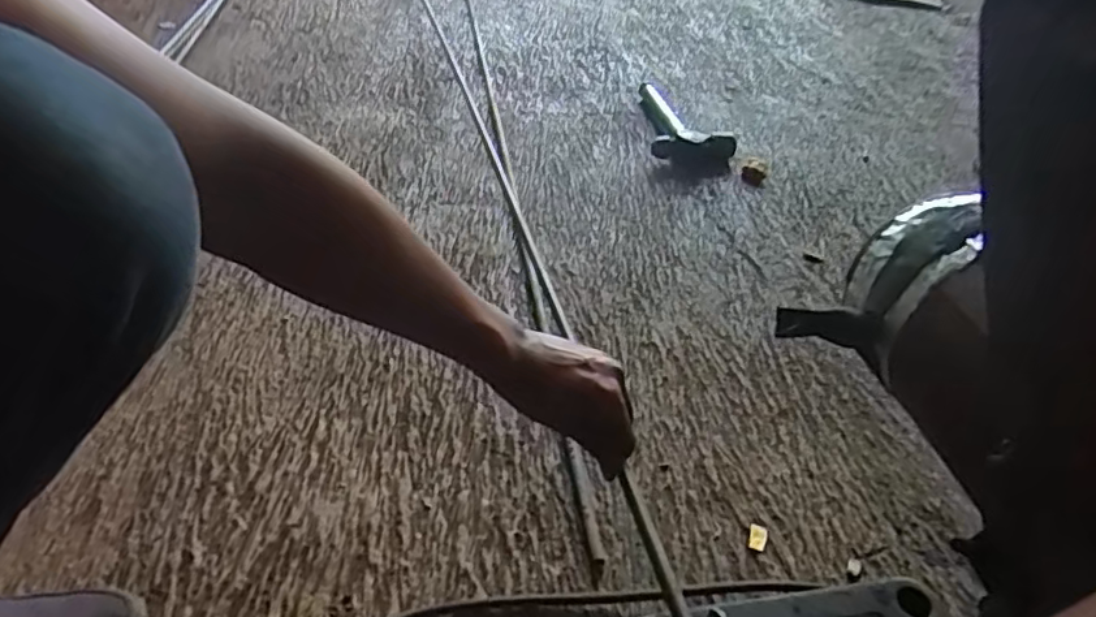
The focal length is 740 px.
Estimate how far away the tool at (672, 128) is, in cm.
127.1
